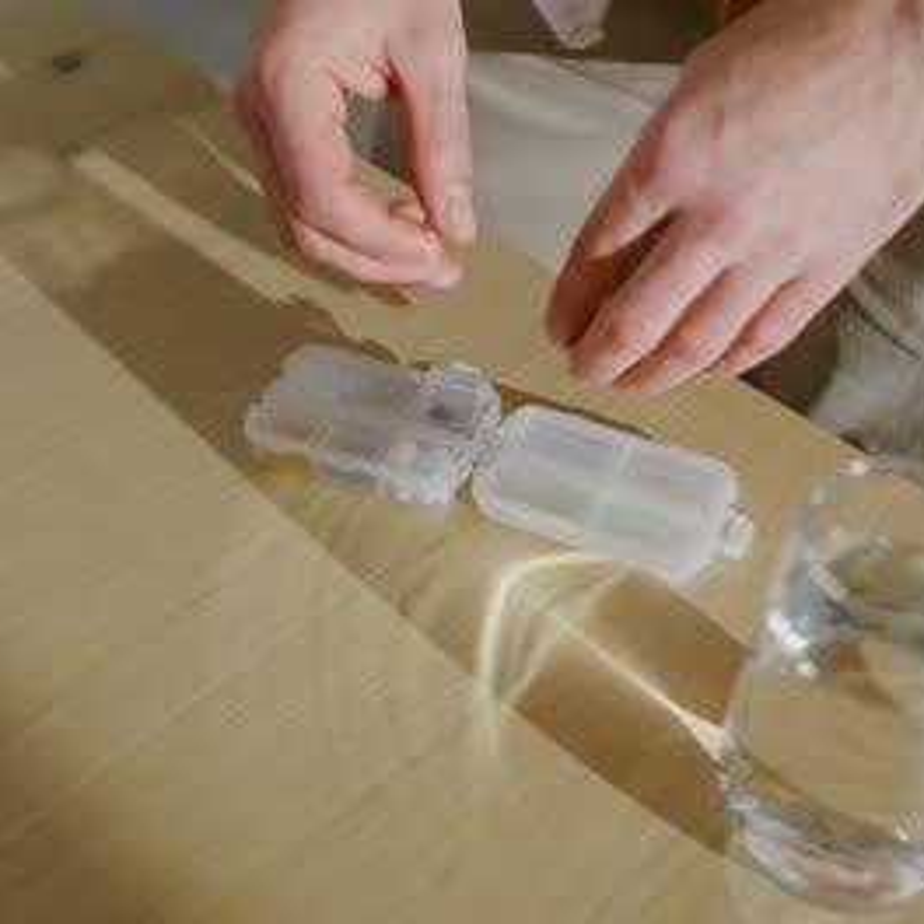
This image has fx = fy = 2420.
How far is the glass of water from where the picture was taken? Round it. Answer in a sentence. Relative to the camera, the glass of water sits at a depth of 65 centimeters.
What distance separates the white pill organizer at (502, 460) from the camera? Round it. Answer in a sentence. The white pill organizer at (502, 460) appears at a camera distance of 76 centimeters.
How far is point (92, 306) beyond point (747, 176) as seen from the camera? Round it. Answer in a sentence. The camera's distance to point (92, 306) is greater than its distance to point (747, 176) by 11 centimeters.
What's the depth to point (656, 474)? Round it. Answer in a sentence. Point (656, 474) lies at roughly 76 centimeters from the camera.
